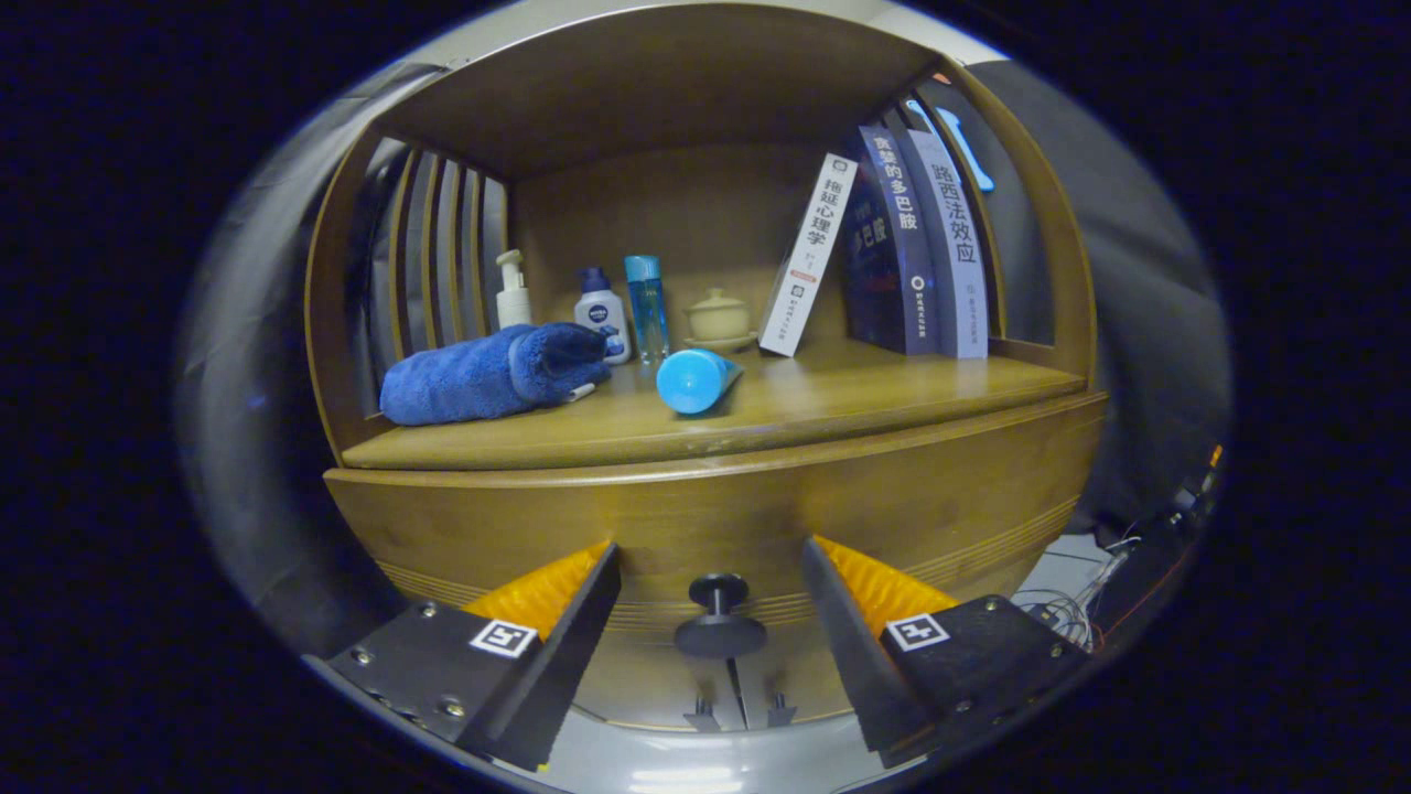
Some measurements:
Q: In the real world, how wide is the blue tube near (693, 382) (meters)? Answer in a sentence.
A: The estimated width of the blue tube near (693, 382) is 0.036 m.
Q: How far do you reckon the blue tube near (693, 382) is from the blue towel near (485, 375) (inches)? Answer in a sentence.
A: The distance of the blue tube near (693, 382) from the blue towel near (485, 375) is about 5.6 in.
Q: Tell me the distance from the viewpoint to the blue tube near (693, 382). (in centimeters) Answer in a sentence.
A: The distance between the lens and the blue tube near (693, 382) is 16.9 cm.
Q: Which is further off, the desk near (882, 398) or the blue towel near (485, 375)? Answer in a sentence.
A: In terms of distance to the camera, between the desk near (882, 398) and the blue towel near (485, 375) the larger belongs to the blue towel.
